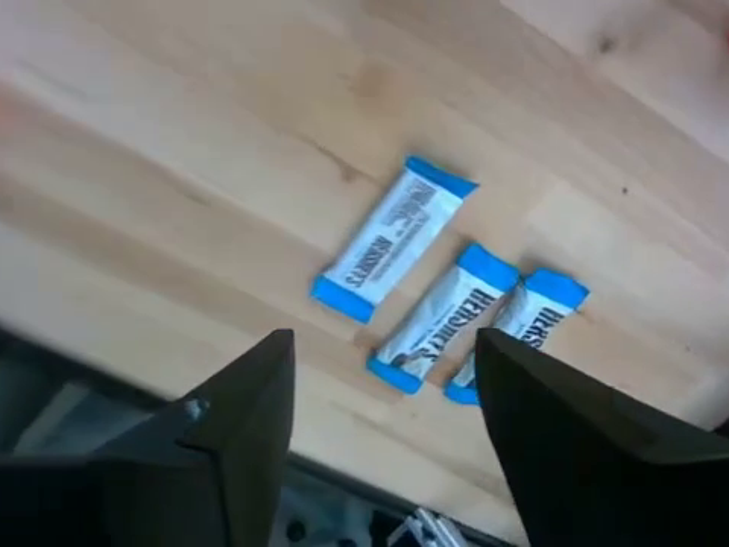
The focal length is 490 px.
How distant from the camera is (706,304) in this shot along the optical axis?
259 millimetres

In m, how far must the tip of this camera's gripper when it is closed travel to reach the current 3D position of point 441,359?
0.18

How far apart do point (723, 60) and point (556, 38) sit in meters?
0.07

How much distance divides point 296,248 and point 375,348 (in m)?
0.07

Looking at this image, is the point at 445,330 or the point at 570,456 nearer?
the point at 570,456

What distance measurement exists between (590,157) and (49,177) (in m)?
0.26

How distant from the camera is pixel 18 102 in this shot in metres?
0.22

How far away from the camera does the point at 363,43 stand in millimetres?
204

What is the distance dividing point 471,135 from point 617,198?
0.08m

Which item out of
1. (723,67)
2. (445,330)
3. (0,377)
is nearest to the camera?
(723,67)

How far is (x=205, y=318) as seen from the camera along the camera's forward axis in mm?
275

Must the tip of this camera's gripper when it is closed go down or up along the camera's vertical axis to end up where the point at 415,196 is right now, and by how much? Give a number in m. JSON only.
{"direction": "up", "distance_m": 0.053}

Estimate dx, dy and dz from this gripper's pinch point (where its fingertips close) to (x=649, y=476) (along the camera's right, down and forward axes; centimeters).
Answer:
(2.5, 0.5, -5.2)

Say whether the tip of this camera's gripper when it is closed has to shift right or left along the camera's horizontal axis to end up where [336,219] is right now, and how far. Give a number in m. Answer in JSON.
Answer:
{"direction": "left", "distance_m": 0.021}

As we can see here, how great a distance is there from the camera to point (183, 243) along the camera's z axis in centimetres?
25.2

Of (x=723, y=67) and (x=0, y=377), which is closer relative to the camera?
(x=723, y=67)

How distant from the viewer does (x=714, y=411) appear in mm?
294

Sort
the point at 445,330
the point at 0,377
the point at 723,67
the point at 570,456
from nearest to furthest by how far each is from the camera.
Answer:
the point at 570,456, the point at 723,67, the point at 445,330, the point at 0,377

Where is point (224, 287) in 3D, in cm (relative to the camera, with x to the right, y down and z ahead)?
(-7.6, 0.8, 26.5)

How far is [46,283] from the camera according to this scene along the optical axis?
268 millimetres

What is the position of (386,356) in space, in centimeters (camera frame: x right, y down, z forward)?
(1.2, 4.6, 27.4)

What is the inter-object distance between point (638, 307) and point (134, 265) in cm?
26.7

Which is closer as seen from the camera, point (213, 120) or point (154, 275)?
point (213, 120)

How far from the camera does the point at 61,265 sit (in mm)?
261

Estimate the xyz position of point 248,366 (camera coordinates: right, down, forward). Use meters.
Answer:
(-0.019, 0.016, 0.082)

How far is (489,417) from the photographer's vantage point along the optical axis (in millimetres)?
100

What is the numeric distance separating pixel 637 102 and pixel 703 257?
89mm
